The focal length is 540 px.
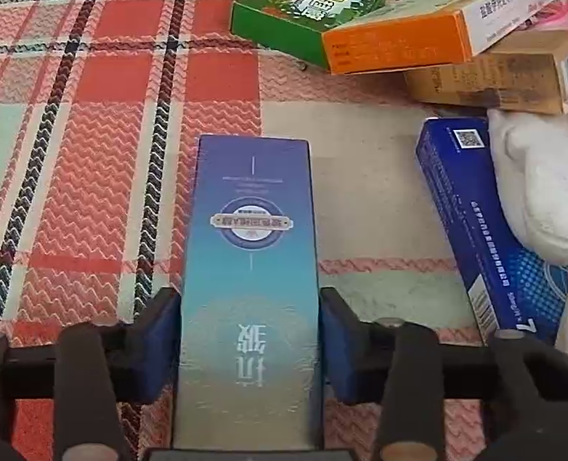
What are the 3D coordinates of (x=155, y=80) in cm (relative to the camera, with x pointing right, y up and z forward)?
(-5.8, 6.7, 23.0)

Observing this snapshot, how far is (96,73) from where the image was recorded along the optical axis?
231 millimetres

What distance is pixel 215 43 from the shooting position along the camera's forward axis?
0.811ft

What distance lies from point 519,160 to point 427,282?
0.051 m

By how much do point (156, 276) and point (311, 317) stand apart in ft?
0.210

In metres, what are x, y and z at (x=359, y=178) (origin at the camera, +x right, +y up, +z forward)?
(0.029, 0.019, 0.205)

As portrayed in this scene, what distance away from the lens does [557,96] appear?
0.168 m

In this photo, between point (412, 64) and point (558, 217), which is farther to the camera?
point (412, 64)

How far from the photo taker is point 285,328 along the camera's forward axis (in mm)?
132

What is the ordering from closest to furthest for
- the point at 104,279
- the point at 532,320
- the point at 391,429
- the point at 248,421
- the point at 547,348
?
1. the point at 391,429
2. the point at 547,348
3. the point at 248,421
4. the point at 532,320
5. the point at 104,279

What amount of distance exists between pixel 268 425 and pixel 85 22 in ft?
0.737

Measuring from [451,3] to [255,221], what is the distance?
0.114m

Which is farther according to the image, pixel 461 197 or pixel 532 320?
pixel 461 197

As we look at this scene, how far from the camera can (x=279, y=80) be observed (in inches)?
9.27

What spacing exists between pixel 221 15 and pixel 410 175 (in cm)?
13.1

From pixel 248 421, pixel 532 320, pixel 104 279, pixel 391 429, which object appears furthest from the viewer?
pixel 104 279

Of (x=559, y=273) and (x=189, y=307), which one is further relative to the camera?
(x=559, y=273)

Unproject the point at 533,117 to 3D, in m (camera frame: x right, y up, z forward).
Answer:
(0.091, 0.038, 0.178)

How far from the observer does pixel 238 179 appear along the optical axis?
0.160 m

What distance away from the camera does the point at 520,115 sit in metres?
0.183

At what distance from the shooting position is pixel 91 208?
18.9cm

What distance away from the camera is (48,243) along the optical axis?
0.583 feet

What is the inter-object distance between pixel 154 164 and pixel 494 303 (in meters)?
0.133
